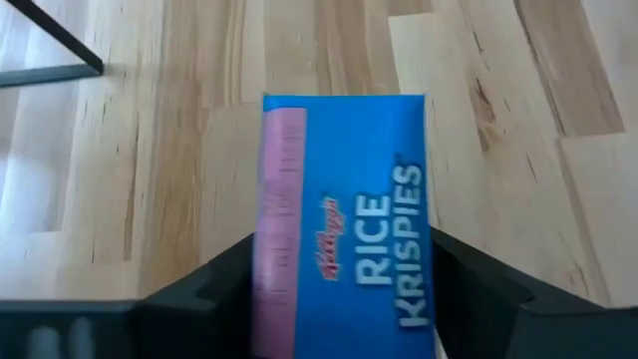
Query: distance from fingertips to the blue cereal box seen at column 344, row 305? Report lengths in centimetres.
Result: 4.5
